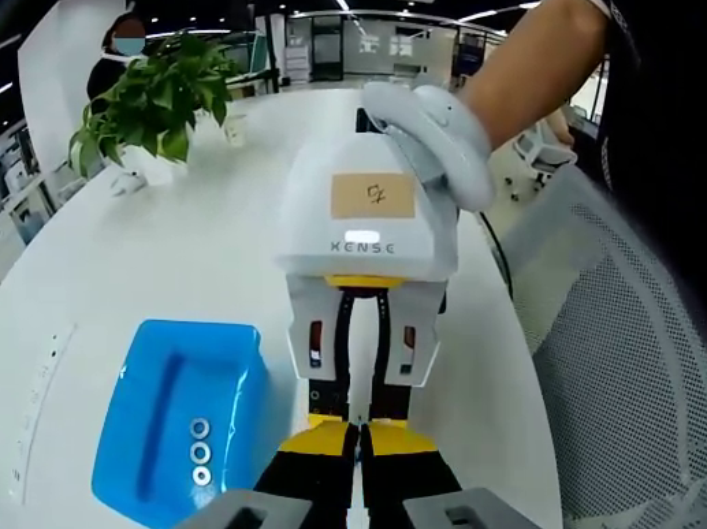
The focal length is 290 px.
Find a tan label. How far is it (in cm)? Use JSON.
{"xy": [360, 194], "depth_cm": 8.9}
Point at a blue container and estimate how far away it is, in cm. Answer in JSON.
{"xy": [188, 372], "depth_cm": 23.2}
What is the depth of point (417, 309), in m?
0.146
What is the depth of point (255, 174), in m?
0.514
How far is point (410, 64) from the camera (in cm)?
419.6
